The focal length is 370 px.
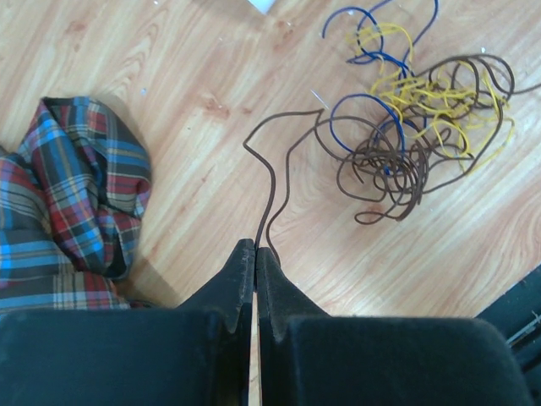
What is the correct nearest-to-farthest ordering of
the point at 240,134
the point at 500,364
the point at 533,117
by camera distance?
the point at 500,364
the point at 533,117
the point at 240,134

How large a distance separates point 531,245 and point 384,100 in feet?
0.51

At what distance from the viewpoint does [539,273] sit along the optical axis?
29.4 centimetres

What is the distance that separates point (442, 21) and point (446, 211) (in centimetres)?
14.4

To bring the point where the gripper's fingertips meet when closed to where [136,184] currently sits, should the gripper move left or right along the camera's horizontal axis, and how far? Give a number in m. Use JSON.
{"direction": "left", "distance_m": 0.124}

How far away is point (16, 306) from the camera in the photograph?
27.6cm

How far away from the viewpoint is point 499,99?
27.3 centimetres

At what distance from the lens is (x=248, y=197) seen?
339 mm

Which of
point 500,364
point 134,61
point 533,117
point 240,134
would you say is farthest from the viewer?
point 134,61

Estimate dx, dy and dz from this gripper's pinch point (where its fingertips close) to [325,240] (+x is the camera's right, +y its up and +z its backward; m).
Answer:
(0.054, -0.013, -0.174)

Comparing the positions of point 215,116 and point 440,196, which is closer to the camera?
point 440,196

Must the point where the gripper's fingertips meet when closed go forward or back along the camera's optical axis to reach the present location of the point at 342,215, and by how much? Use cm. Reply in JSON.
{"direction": "forward", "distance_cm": 16.7}

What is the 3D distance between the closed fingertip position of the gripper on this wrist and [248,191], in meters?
0.19

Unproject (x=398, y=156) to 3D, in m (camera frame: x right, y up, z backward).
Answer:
(0.102, 0.038, -0.297)

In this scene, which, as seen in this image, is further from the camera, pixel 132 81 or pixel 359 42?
pixel 132 81

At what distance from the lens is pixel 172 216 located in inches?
14.35

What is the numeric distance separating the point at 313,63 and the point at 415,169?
0.12 metres

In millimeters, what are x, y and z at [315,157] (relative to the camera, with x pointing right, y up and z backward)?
(39, 39, -317)

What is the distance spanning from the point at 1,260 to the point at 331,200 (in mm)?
286

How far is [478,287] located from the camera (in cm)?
29.3

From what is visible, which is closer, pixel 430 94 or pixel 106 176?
pixel 430 94

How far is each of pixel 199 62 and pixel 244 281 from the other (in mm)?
287

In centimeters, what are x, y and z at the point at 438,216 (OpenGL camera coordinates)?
(13.4, -1.1, -29.5)

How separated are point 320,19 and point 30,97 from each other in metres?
0.33

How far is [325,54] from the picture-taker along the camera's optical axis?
305 millimetres

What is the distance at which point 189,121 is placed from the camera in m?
0.35

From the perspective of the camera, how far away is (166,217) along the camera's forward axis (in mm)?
367
